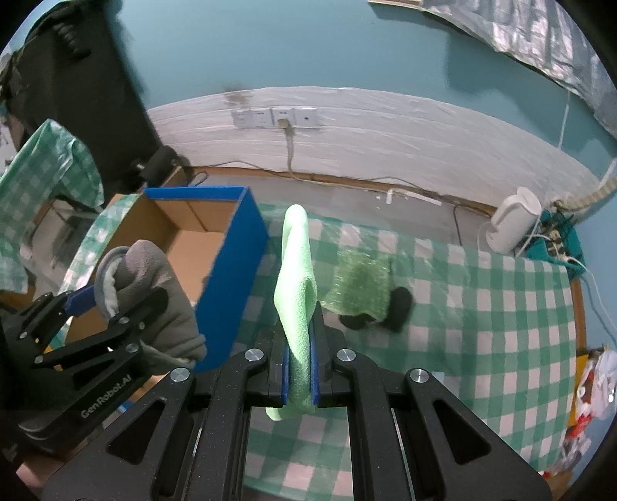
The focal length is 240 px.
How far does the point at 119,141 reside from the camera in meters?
0.775

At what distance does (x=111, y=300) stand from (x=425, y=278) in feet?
1.222

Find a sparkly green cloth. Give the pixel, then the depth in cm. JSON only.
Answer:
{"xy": [359, 285], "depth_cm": 29.1}

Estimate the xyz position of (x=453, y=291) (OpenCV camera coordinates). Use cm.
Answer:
(23.6, 6.3, 30.3)

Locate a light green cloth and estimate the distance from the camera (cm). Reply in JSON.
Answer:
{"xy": [297, 278], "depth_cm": 9.5}

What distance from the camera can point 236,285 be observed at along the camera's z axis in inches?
11.55

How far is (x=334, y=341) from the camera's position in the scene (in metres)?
0.087

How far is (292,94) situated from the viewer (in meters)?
0.683

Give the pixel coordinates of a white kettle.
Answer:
(513, 224)

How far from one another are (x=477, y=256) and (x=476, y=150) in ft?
1.854

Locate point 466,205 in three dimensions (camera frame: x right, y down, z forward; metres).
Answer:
(0.709, -0.185, 0.808)

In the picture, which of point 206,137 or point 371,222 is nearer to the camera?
point 371,222

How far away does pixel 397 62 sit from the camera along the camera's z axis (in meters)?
0.478

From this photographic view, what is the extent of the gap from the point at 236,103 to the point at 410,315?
0.884m

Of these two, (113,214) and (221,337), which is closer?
(221,337)

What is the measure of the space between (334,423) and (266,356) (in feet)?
0.799

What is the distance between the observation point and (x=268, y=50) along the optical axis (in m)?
0.550

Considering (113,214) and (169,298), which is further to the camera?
(113,214)

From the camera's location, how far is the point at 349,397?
0.065 meters

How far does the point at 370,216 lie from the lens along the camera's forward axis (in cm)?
86.0
